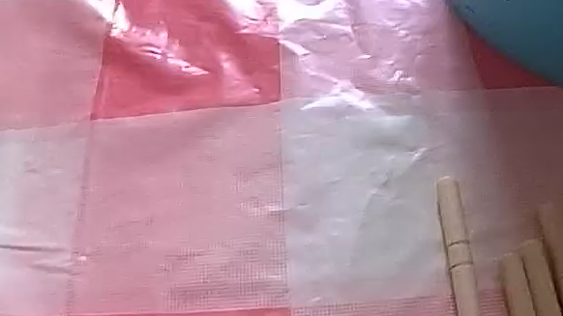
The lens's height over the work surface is 0.127 meters.
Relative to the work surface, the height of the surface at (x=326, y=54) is 0.000 meters.
